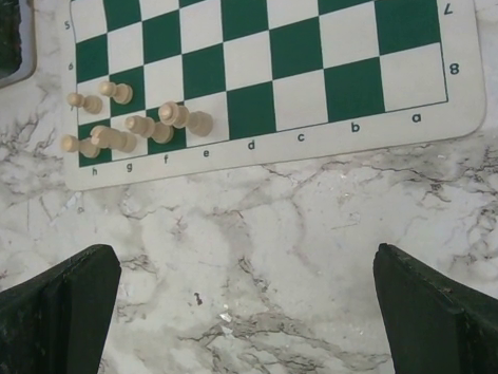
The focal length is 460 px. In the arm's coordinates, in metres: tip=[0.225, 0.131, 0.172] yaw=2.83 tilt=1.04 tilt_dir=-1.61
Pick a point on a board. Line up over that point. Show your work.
Board: pixel (305, 37)
Spot straight below the gripper: (360, 249)
Error right in the picture ≈ -0.030 m
Error up in the picture ≈ 0.144 m
Picture right, in the arm's axes = (cos(yaw), sin(yaw)) = (cos(2.83), sin(2.83)) = (-0.952, 0.307)
Picture up, in the arm's axes = (-sin(yaw), cos(yaw)) = (-0.307, -0.952)
Move = error right × picture right + error up × picture up = -0.030 × (-0.952, 0.307) + 0.144 × (-0.307, -0.952) = (-0.016, -0.146) m
Target = tip + move = (0.225, 0.131) + (-0.016, -0.146) = (0.209, -0.015) m
Length of the move = √((-0.016)² + (-0.146)²) = 0.147 m
Lined up already (within 0.02 m)? 0.147 ≥ 0.02, so no
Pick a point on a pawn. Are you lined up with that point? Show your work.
Pawn: pixel (91, 104)
Spot straight below the gripper: (360, 249)
Error right in the picture ≈ -0.217 m
Error up in the picture ≈ 0.122 m
Picture right, in the arm's axes = (cos(yaw), sin(yaw)) = (cos(2.83), sin(2.83)) = (-0.952, 0.307)
Picture up, in the arm's axes = (-sin(yaw), cos(yaw)) = (-0.307, -0.952)
Move = error right × picture right + error up × picture up = -0.217 × (-0.952, 0.307) + 0.122 × (-0.307, -0.952) = (0.169, -0.183) m
Target = tip + move = (0.225, 0.131) + (0.169, -0.183) = (0.394, -0.052) m
Length of the move = √(0.169² + (-0.183)²) = 0.249 m
Lined up (within 0.02 m)? 0.249 ≥ 0.02, so no
